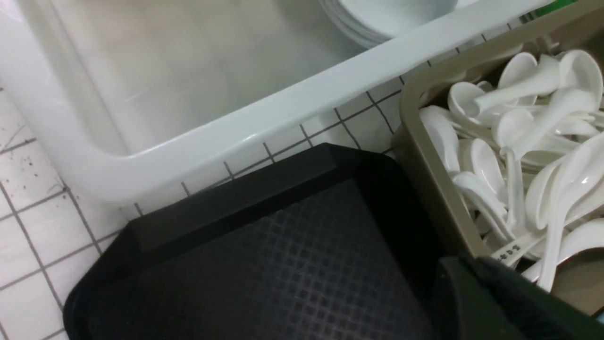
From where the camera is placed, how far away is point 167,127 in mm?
371

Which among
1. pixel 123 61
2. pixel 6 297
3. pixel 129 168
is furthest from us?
pixel 123 61

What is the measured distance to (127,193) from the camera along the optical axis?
0.220m

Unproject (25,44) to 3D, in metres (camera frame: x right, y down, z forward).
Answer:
(-0.148, -0.069, 0.222)

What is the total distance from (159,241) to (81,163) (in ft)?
0.401

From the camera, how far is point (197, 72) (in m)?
0.388

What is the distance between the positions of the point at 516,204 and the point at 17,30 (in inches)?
15.13

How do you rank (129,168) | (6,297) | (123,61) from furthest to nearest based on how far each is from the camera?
(123,61)
(6,297)
(129,168)

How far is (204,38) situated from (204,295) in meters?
0.230

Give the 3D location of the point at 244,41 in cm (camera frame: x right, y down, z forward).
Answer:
(-6.3, -12.9, 40.6)

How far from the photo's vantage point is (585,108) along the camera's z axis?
401 millimetres

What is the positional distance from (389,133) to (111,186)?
280 mm

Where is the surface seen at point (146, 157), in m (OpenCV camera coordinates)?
(-0.085, -0.011, 0.224)

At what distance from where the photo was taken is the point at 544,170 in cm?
38.5

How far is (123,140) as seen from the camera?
14.14 inches

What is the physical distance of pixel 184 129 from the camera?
1.228 feet

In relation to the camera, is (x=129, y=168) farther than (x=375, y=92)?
No

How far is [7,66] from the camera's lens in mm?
218

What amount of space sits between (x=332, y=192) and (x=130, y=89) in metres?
0.199

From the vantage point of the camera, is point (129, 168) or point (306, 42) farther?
point (306, 42)

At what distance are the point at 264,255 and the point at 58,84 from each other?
0.209 meters

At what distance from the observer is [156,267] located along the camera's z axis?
0.346 meters

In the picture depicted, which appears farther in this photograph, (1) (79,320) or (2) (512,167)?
(2) (512,167)
